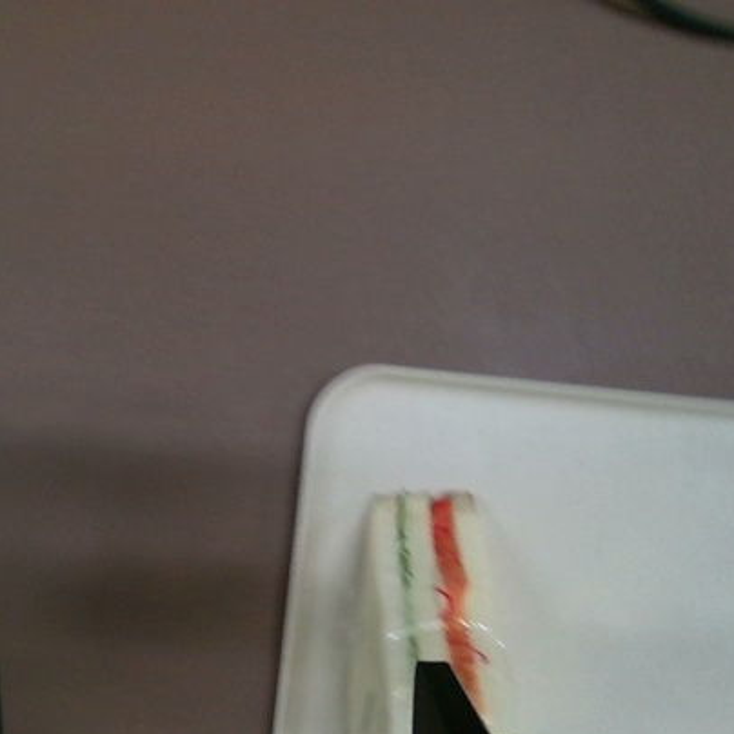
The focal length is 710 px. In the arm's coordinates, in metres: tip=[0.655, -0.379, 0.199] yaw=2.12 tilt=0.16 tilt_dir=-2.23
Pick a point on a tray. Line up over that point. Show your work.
Tray: pixel (660, 527)
Where the gripper would land: (260, 541)
Error right in the image ~ 0.197 m
Error up in the image ~ 0.005 m
Image right, in the arm's axes = (cos(yaw), sin(yaw)) = (cos(2.12), sin(2.12)) = (-0.522, 0.853)
Image up, in the arm's axes = (-sin(yaw), cos(yaw)) = (-0.853, -0.522)
Move = error right * image right + error up * image up = 0.197 * (-0.522, 0.853) + 0.005 * (-0.853, -0.522) = (-0.107, 0.165) m
Target = tip + move = (0.655, -0.379) + (-0.107, 0.165) = (0.548, -0.214) m
Distance to move = sqrt((-0.107)**2 + 0.165**2) = 0.197 m
Lined up to begin with (within 0.02 m)? 0.197 >= 0.02, so no
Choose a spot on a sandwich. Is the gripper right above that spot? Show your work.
Sandwich: pixel (424, 625)
Where the gripper would land: (260, 541)
Error right in the image ~ 0.074 m
Error up in the image ~ -0.031 m
Image right, in the arm's axes = (cos(yaw), sin(yaw)) = (cos(2.12), sin(2.12)) = (-0.522, 0.853)
Image up, in the arm's axes = (-sin(yaw), cos(yaw)) = (-0.853, -0.522)
Move = error right * image right + error up * image up = 0.074 * (-0.522, 0.853) + (-0.031) * (-0.853, -0.522) = (-0.012, 0.079) m
Target = tip + move = (0.655, -0.379) + (-0.012, 0.079) = (0.643, -0.300) m
Distance to move = sqrt((-0.012)**2 + 0.079**2) = 0.080 m
Lined up (within 0.02 m)? 0.080 >= 0.02, so no
